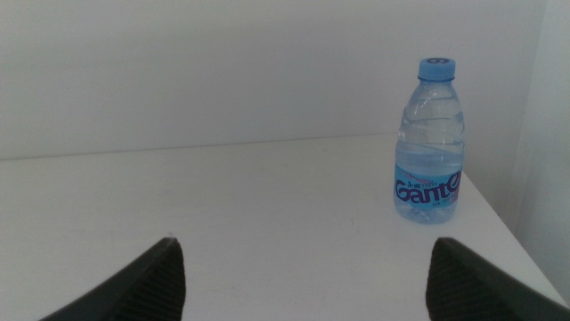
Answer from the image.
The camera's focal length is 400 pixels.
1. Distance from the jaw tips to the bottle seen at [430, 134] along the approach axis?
0.263 metres ahead.
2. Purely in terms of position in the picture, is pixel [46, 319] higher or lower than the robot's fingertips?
Pixel [46, 319] is lower in the picture.
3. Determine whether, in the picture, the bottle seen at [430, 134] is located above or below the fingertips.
The bottle seen at [430, 134] appears above the fingertips in the picture.
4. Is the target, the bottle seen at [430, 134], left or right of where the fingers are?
For the bottle seen at [430, 134], it's right.
